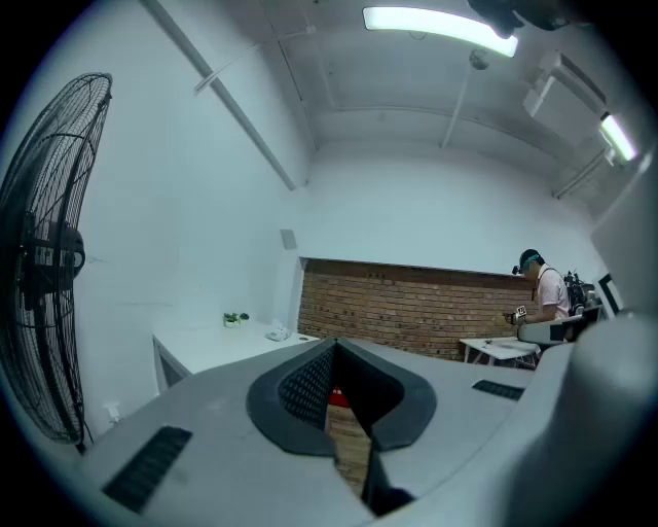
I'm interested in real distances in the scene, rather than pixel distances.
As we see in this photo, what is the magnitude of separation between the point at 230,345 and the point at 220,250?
54.1cm

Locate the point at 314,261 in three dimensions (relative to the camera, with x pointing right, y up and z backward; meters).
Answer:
(-0.174, 0.015, -1.651)

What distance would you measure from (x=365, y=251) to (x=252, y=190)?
1058 millimetres

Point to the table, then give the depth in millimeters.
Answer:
(212, 348), 550 millimeters

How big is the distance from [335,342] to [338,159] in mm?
2044

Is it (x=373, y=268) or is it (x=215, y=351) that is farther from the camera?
(x=373, y=268)

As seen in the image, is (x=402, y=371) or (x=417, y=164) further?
(x=417, y=164)

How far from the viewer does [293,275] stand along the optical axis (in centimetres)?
146.5

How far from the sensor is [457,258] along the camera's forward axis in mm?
1191

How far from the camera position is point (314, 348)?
0.092 metres

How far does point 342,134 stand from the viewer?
5.327ft

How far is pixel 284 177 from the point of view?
1.313m

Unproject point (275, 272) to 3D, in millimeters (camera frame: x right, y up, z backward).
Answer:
(-520, -84, -1410)

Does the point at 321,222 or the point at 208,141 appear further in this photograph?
the point at 321,222

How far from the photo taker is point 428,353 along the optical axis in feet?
3.932

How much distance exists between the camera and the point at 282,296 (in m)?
1.437

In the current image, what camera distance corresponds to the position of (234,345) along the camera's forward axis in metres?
0.655

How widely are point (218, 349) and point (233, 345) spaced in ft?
0.302

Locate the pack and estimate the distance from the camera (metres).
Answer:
[277,332], 0.857 metres
